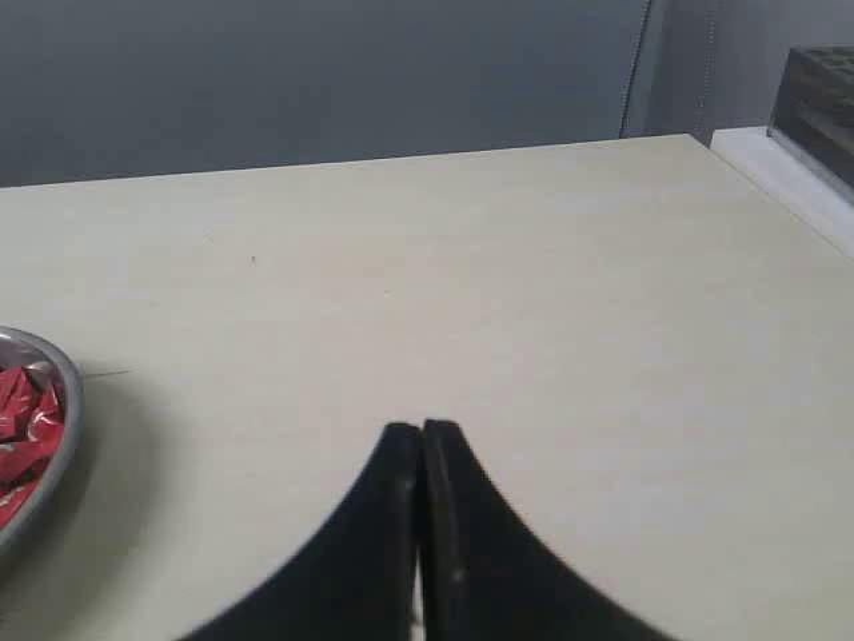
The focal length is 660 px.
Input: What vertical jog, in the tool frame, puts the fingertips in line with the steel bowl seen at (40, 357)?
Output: 8.9 cm down.
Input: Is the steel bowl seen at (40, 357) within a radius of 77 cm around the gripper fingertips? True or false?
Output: True.
